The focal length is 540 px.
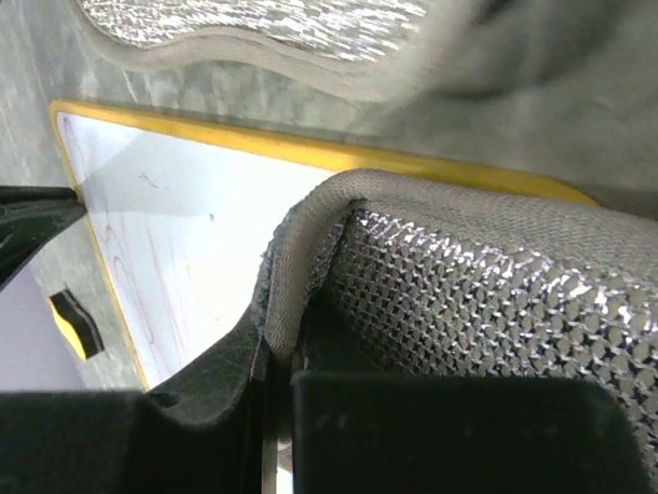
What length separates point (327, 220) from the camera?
108 millimetres

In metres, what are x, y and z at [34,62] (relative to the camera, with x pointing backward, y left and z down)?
(-0.290, 0.163, -0.102)

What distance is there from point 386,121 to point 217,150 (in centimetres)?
7.4

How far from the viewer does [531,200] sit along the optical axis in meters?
0.087

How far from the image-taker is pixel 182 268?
0.233 m

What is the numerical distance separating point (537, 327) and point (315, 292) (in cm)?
4.8

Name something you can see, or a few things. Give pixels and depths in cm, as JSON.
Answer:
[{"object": "whiteboard", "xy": [177, 233], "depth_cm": 22.3}]

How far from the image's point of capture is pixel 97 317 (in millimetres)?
436

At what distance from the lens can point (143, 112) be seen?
0.204 metres

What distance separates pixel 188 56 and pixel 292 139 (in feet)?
0.162

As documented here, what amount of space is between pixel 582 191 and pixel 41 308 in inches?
27.36

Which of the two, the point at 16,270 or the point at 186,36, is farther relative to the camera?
the point at 16,270

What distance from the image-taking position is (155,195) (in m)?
0.224

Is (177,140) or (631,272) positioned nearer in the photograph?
(631,272)

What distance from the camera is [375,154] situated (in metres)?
0.118

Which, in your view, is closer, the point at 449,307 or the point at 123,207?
the point at 449,307

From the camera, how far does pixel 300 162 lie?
0.138 m

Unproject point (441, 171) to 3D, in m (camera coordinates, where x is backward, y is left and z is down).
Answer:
(-0.106, -0.022, -0.015)
